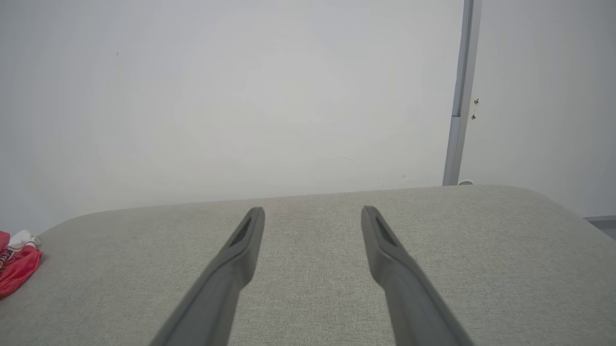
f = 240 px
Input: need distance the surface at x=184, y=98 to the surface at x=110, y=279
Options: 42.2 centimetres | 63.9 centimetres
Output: 42.2 centimetres
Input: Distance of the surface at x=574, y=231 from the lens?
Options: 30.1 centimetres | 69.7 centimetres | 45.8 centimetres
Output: 30.1 centimetres
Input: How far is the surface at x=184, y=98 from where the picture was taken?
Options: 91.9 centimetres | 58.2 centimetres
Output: 58.2 centimetres
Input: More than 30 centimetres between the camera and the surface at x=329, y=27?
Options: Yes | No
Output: Yes
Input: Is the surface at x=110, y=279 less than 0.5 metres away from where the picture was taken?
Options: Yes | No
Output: Yes
